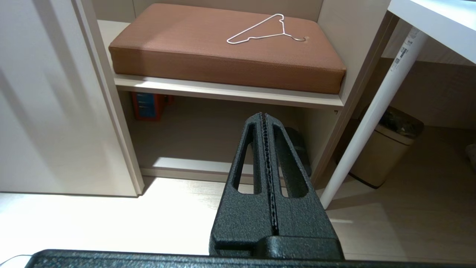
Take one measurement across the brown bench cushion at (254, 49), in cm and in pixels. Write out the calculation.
Physical span ≈ 65.7 cm
Edge pixels: (117, 36), (339, 57)
Apparent span = √((339 - 117)² + (57 - 36)²) = 223 px
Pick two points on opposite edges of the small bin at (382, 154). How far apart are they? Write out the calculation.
Physical span ≈ 31.5 cm
Edge pixels: (365, 184), (407, 114)
Apparent span = √((407 - 365)² + (184 - 114)²) = 82 px
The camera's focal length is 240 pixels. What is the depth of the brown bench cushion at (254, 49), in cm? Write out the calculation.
Distance from the camera = focal length × physical span / apparent span = 240 × 65.7 / 223 = 70.7 cm
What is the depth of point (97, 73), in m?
0.56
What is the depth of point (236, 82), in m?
0.71
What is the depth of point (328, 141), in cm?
77.5
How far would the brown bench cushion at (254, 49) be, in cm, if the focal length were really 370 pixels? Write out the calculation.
Distance from the camera = focal length × physical span / apparent span = 370 × 65.7 / 223 = 109.0 cm
